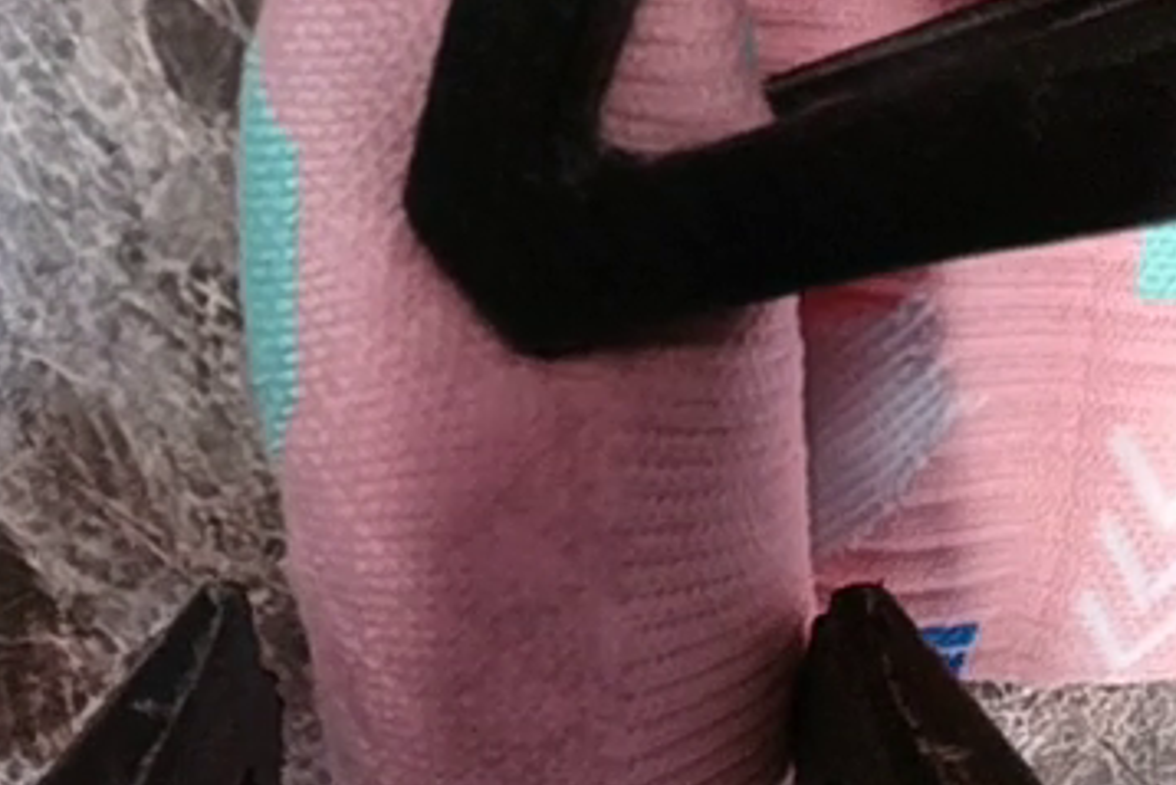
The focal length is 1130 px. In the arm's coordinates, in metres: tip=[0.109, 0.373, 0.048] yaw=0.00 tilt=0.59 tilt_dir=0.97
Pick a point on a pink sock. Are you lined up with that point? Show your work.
Pink sock: pixel (560, 589)
Going straight down, the gripper lands at: (537, 650)
Offset right in the image ≈ -0.003 m
Offset up in the image ≈ 0.011 m
Image right, in the arm's axes = (cos(yaw), sin(yaw)) = (cos(0.00), sin(0.00)) = (1.000, 0.000)
Image up, in the arm's axes = (-sin(yaw), cos(yaw)) = (0.000, 1.000)
Move = offset right × image right + offset up × image up = -0.003 × (1.000, 0.000) + 0.011 × (0.000, 1.000) = (-0.003, 0.011) m
Target = tip + move = (0.109, 0.373) + (-0.003, 0.011) = (0.106, 0.384) m
Length of the move = √((-0.003)² + 0.011²) = 0.011 m
Lined up (within 0.02 m)? 0.011 < 0.02, so yes
